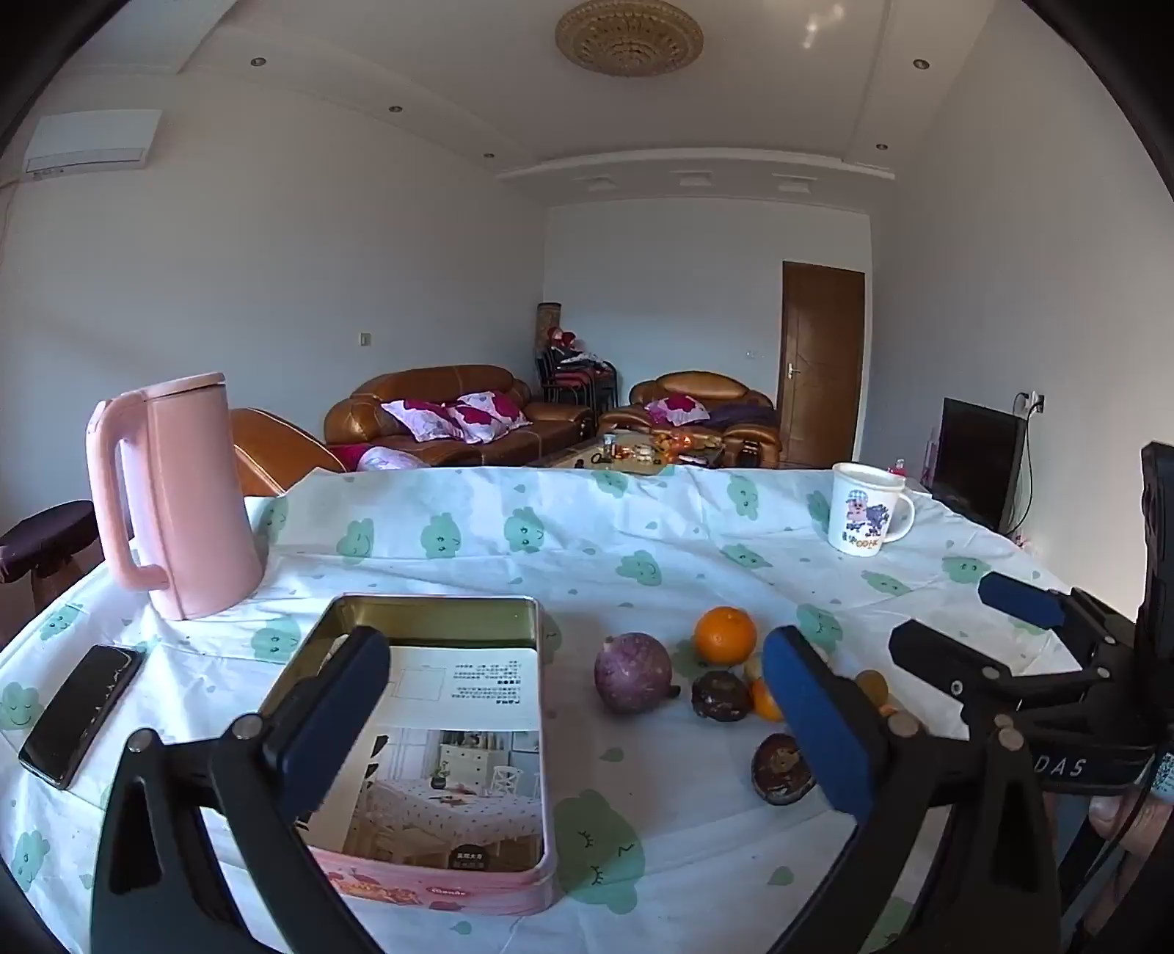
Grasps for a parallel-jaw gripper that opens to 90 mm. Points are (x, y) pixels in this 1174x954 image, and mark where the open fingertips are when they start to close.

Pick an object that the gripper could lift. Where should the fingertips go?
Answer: [[577, 681], [686, 693]]

